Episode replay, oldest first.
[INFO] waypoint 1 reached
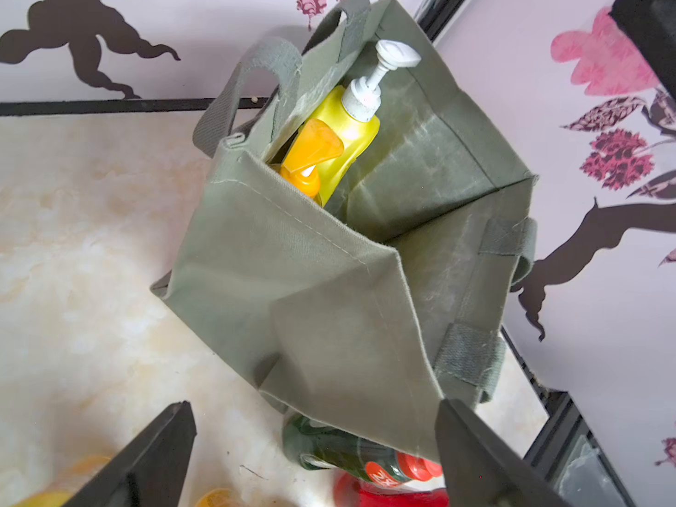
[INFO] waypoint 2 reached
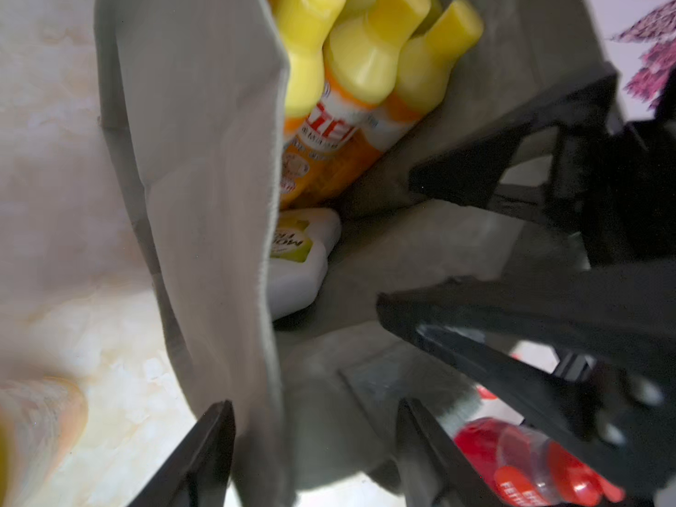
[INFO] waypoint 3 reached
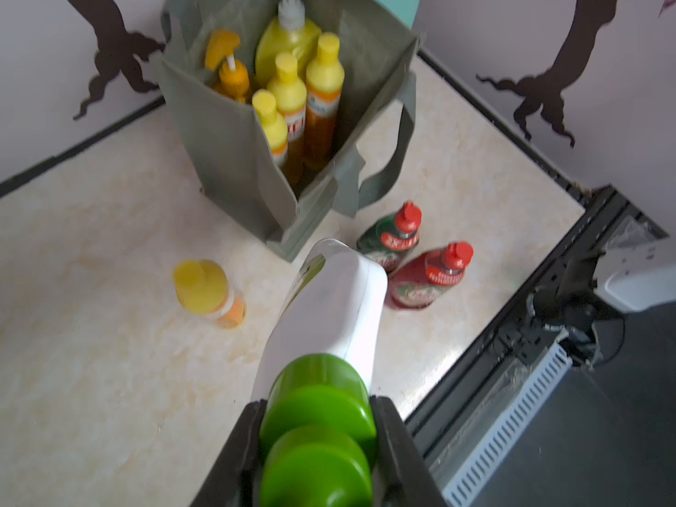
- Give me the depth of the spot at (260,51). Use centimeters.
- 41.3 cm
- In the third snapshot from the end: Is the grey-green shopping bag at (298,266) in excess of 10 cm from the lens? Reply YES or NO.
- YES
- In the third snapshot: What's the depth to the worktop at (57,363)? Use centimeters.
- 43.4 cm
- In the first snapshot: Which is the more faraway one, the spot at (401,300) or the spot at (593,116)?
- The spot at (593,116)
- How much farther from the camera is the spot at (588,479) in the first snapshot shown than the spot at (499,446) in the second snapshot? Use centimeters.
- 39.8 cm
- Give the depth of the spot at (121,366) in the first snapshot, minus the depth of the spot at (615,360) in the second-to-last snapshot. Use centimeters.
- 24.1 cm
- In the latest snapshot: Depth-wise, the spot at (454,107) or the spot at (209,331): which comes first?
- The spot at (209,331)
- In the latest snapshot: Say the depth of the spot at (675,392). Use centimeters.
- 57.9 cm
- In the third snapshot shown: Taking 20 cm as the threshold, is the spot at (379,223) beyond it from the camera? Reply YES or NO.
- YES
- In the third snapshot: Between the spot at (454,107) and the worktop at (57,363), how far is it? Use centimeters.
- 86.3 cm
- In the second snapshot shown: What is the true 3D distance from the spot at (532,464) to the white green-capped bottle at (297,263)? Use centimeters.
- 18.8 cm
